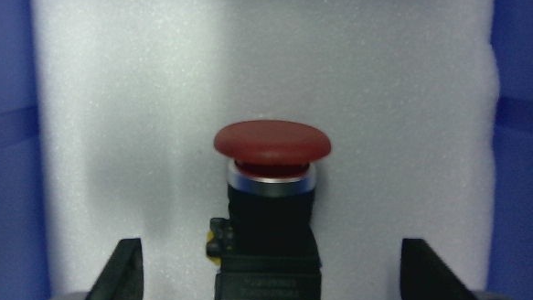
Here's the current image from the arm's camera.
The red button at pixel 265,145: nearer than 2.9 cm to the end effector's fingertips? no
